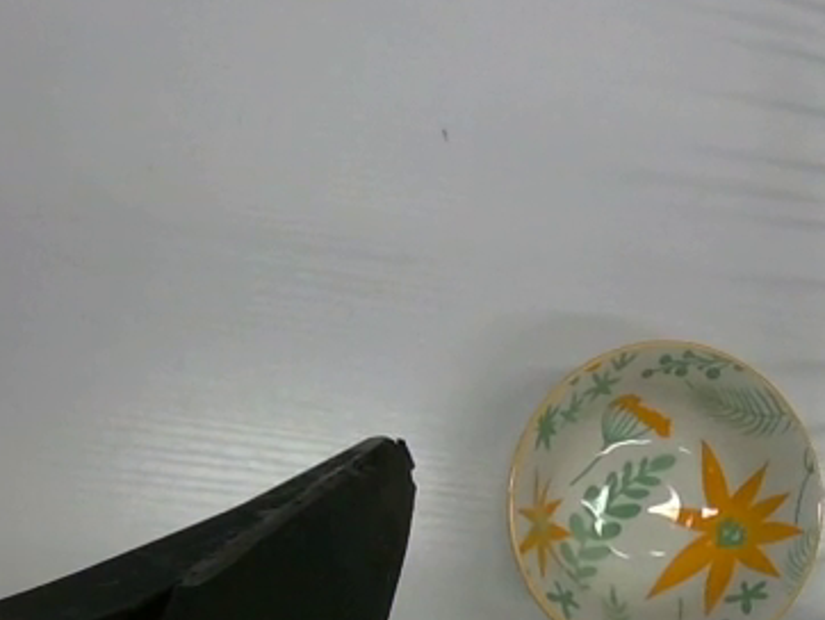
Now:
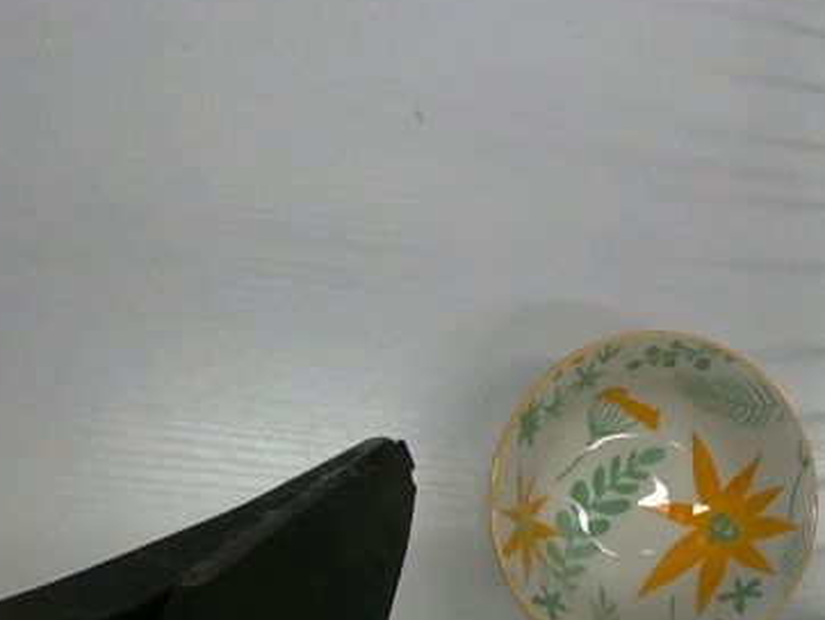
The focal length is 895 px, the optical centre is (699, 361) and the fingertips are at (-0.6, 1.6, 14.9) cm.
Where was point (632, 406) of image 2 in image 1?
[644, 414]
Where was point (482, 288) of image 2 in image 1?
[502, 298]
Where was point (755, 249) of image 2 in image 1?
[765, 266]
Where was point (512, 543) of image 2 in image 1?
[528, 541]
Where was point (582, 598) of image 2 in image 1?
[593, 597]
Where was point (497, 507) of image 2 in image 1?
[515, 506]
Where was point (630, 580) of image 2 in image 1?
[640, 581]
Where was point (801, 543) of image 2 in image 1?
[805, 547]
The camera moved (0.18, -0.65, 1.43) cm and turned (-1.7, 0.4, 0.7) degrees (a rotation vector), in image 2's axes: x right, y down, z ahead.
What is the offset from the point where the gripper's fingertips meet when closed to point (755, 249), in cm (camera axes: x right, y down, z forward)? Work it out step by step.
Match in image 1: (765, 266)
Lens distortion: small, but the parallax is too slight for a reliable depth
Estimated depth: about 40.2 cm
Right of the camera = (x - centre x) * depth / focal length = (755 - 699) * 40.2 / 895 = 2.5 cm
Down from the camera = (y - centre y) * depth / focal length = (249 - 361) * 40.2 / 895 = -5.0 cm
From the fingertips = (right, down, depth) - fingertips = (2.5, -5.0, 40.2) - (-0.6, 1.6, 14.9) = (3.1, -6.6, 25.3) cm
Between the fingers? no
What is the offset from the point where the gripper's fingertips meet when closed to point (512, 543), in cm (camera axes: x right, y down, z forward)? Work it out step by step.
Match in image 1: (528, 541)
Lens distortion: small
Without the rotation = (528, 541) rotated by (1.7, -0.4, -0.7) degrees = (525, 516)
Disparity in y = 516 - 543 = -27 px
Pixels from centre = 516 - 361 = 155 px
Depth = (focal length * move down - pixels from centre * move ahead) / disparity = (895 * (-0.65) - 155 * 1.43) / (-27) = (-581.75 - 221.65) / (-27) = -803.4 / (-27) = 29.8 cm
Right of the camera = (x - centre x) * depth / focal length = (512 - 699) * 29.8 / 895 = -6.2 cm
Down from the camera = (y - centre y) * depth / focal length = (543 - 361) * 29.8 / 895 = 6.1 cm
From the fingertips = (right, down, depth) - fingertips = (-6.2, 6.1, 29.8) - (-0.6, 1.6, 14.9) = (-5.6, 4.5, 14.9) cm
Between the fingers? no
